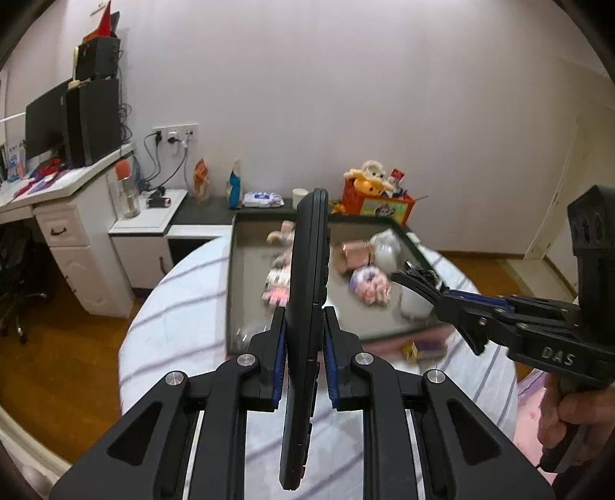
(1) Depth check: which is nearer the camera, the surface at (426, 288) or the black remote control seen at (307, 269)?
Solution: black remote control seen at (307, 269)
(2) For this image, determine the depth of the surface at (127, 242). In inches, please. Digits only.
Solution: 33.0
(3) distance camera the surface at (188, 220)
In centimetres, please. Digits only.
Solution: 97.1
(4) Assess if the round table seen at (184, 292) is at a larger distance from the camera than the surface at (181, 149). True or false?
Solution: False
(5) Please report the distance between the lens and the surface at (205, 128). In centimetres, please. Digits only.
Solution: 96.3
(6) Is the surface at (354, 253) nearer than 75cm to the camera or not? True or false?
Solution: True
